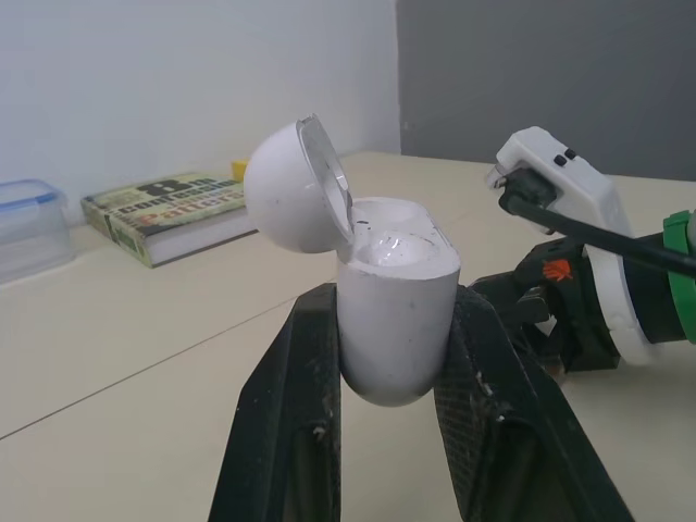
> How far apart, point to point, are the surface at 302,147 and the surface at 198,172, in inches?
23.9 in
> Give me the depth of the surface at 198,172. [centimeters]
62.1 cm
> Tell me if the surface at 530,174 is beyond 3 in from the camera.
yes
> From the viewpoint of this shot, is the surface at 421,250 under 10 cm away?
yes
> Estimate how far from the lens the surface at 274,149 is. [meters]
0.065 m
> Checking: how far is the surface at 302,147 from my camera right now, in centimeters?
6.5 cm
